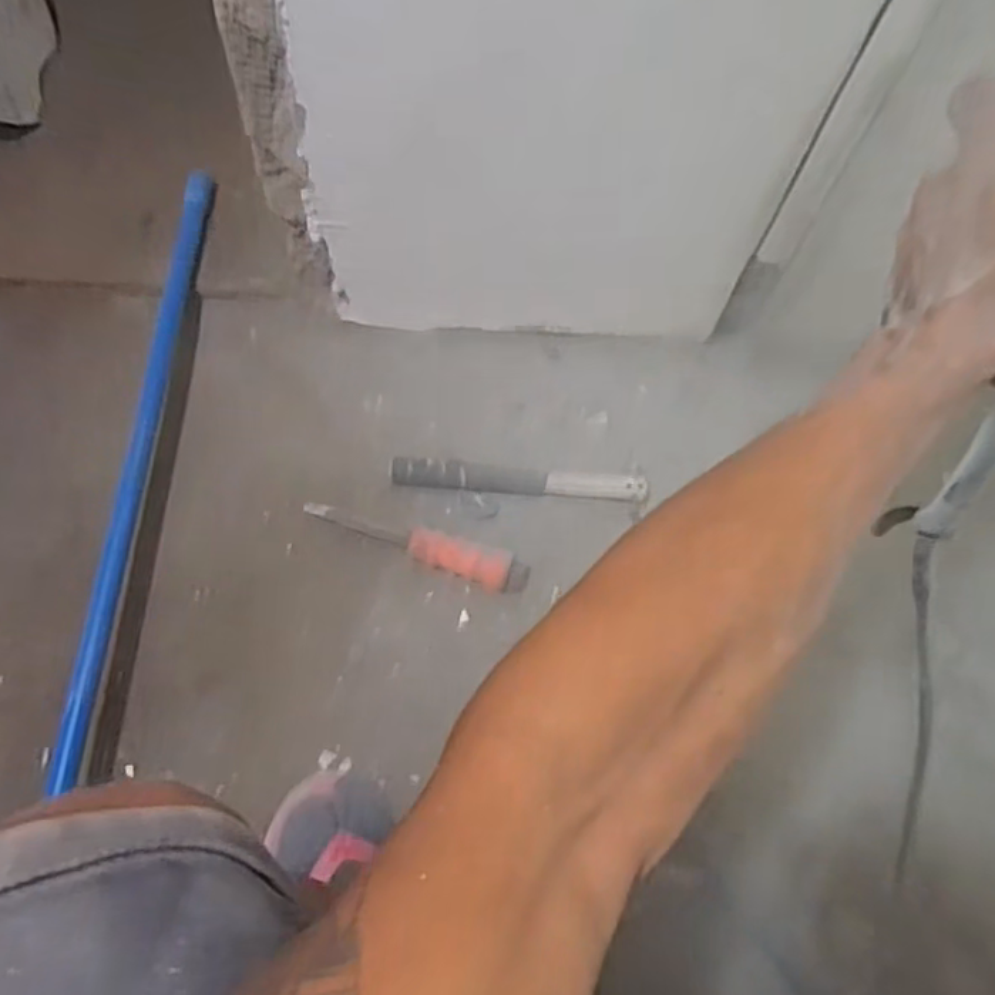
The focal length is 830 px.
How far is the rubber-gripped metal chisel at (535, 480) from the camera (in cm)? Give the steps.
Opposite edges: (389, 471), (648, 493)
Physical size ≈ 23.1 cm
Size in the image = √((648 - 389)² + (493 - 471)²) = 260 px
Distance = focal length × physical size / size in the image = 830 × 23.1 / 260 = 73.7 cm
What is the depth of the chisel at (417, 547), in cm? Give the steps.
Opposite edges: (309, 503), (526, 584)
Physical size ≈ 20.1 cm
Size in the image = √((526 - 309)² + (584 - 503)²) = 232 px
Distance = focal length × physical size / size in the image = 830 × 20.1 / 232 = 71.9 cm
